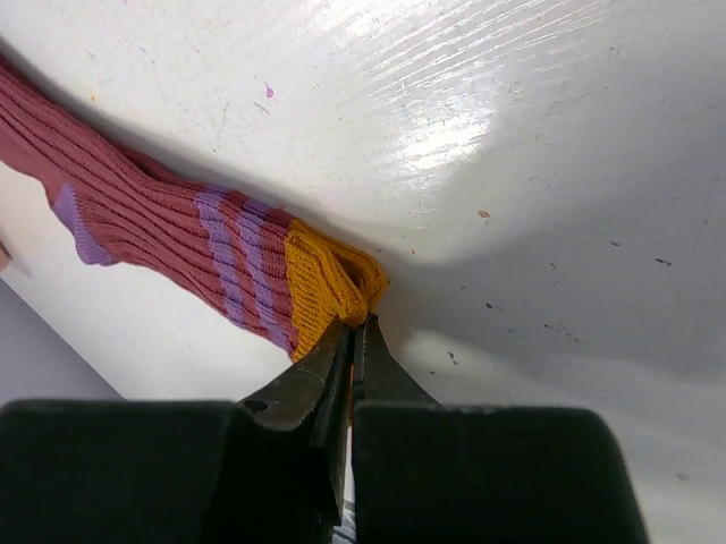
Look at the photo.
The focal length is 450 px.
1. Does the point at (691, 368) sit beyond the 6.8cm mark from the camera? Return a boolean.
true
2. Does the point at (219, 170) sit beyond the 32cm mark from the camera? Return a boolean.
false
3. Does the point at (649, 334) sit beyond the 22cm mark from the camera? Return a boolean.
false
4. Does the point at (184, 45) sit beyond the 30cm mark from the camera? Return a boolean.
false
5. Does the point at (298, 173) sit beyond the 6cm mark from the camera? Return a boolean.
true
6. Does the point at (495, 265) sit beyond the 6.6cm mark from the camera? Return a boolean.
true
